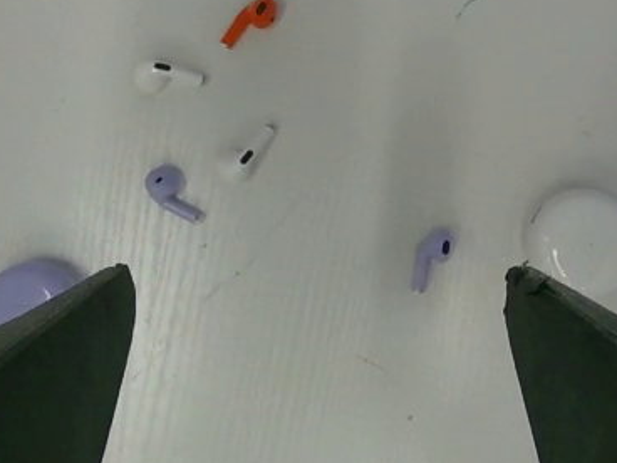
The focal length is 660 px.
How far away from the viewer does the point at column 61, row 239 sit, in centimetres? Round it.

around 33 cm

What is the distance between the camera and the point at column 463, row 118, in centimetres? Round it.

around 31 cm

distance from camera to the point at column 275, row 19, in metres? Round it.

around 0.31 m

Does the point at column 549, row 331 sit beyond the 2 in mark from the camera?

yep

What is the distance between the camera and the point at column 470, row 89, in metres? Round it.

around 0.31 m

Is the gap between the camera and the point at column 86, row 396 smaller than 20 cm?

yep

